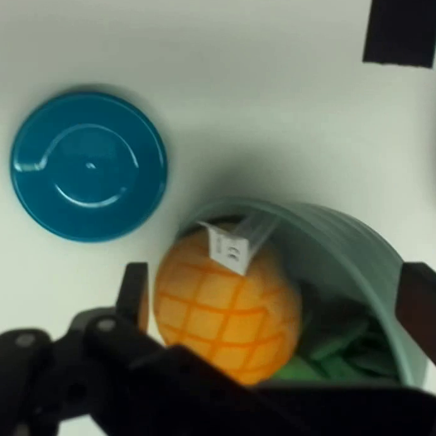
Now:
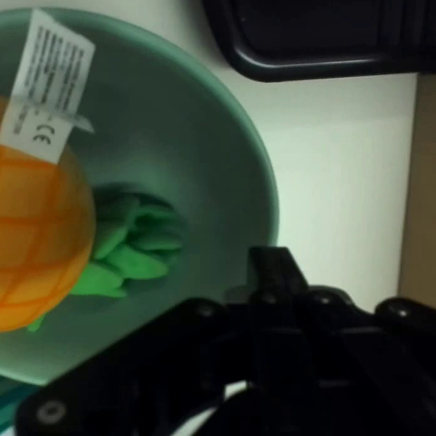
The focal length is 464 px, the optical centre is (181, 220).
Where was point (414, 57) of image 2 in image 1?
out of view
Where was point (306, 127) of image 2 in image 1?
out of view
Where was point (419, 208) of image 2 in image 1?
out of view
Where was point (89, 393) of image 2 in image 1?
on the gripper
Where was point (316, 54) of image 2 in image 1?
out of view
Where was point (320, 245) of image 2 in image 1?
out of view
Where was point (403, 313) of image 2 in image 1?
on the gripper
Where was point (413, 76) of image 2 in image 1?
out of view
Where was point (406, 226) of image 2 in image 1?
out of view
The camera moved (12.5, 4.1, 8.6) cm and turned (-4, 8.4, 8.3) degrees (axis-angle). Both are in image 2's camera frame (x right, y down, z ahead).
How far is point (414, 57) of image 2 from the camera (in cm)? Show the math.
Match in image 1: out of view, so can't triangulate
Estimated depth ≈ 29.0 cm
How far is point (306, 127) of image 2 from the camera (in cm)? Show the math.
Match in image 1: out of view, so can't triangulate
Estimated depth ≈ 30.1 cm
